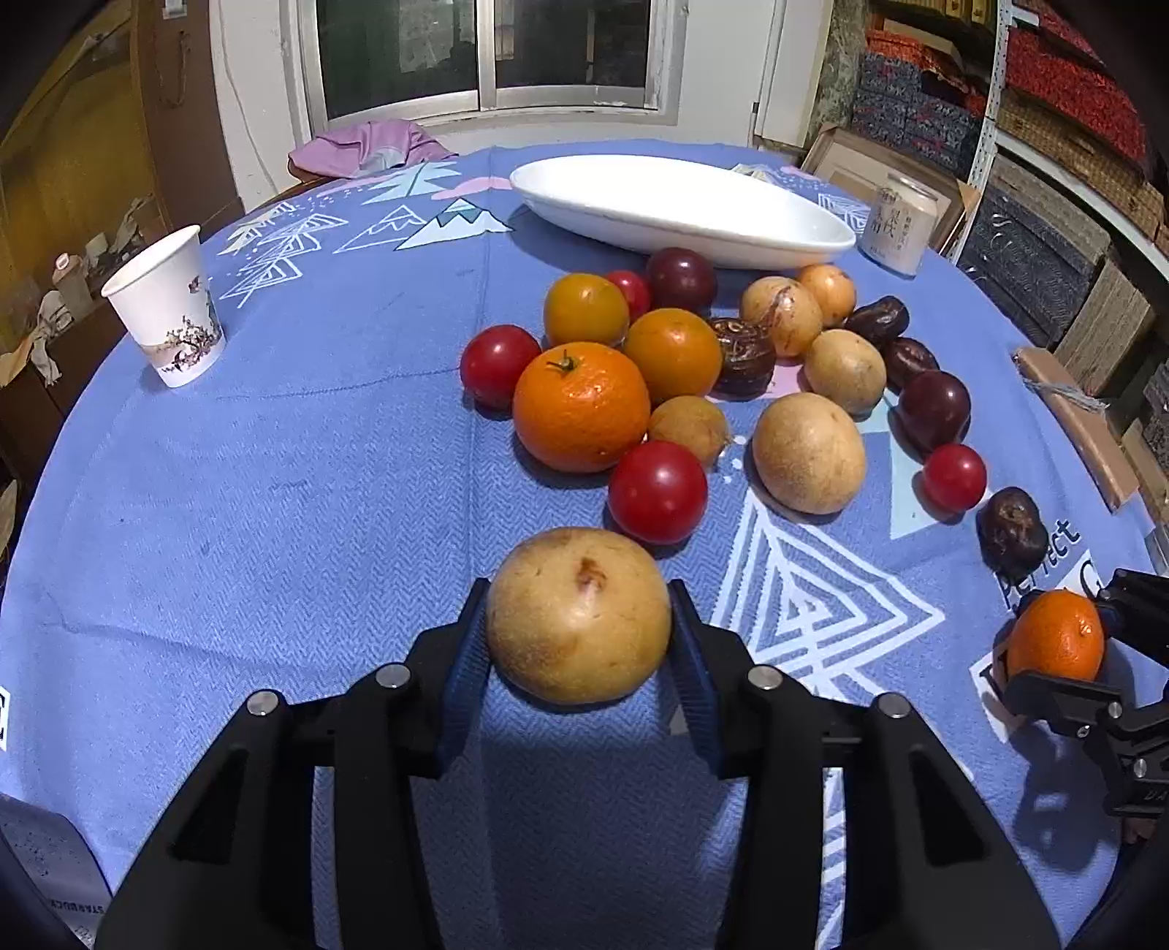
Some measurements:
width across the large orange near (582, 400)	44 mm
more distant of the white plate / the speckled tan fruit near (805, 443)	the white plate
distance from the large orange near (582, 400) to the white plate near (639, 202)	286 mm
